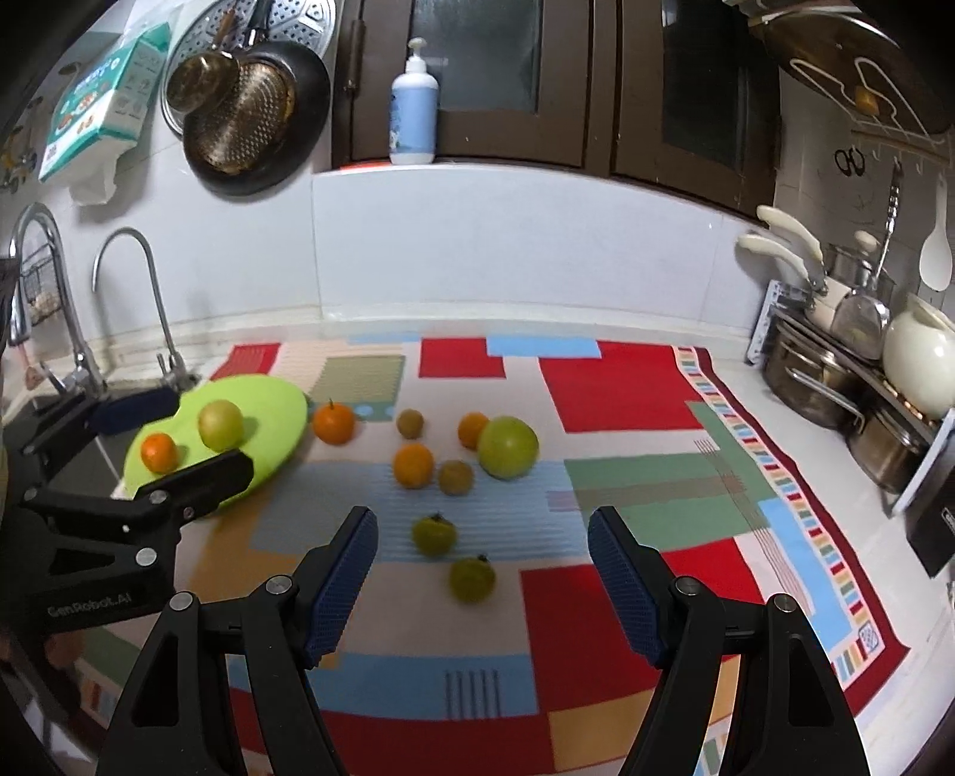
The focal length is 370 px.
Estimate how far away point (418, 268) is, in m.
0.456
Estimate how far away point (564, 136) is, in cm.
41.3
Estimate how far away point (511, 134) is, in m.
0.410
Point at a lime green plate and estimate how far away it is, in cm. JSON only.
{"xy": [275, 412], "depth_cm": 34.3}
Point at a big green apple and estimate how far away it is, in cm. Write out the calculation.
Pixel: (508, 448)
Edges: (507, 416), (507, 480)
Apparent span = 480 - 416 = 64 px
Actual span ≈ 5.1 cm
Distance = focal length × actual span / apparent span = 370 × 5.1 / 64 = 29.5 cm
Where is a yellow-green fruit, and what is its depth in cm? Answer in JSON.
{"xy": [221, 424], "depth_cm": 27.7}
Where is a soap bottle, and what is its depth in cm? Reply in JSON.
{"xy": [413, 108], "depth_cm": 33.2}
